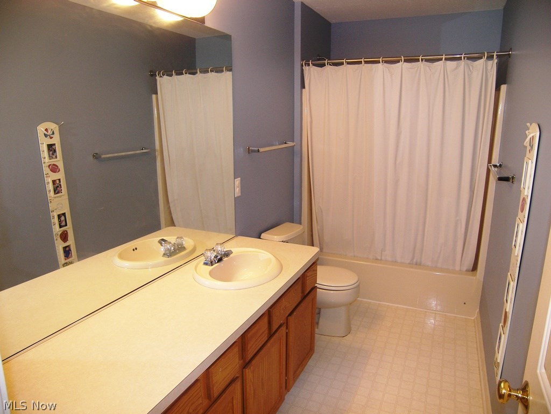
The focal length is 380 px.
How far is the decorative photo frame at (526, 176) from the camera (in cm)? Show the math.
Opposite edges: (528, 158), (525, 190)
Real size ≈ 14.2 cm
Size in the image = sqrt((528 - 525)^2 + (190 - 158)^2) = 32 px
Depth = focal length * real size / size in the image = 380 * 14.2 / 32 = 168.6 cm
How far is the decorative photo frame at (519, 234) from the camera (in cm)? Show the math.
Opposite edges: (520, 221), (515, 255)
Real size ≈ 16.0 cm
Size in the image = sqrt((520 - 515)^2 + (255 - 221)^2) = 34 px
Depth = focal length * real size / size in the image = 380 * 16.0 / 34 = 178.8 cm
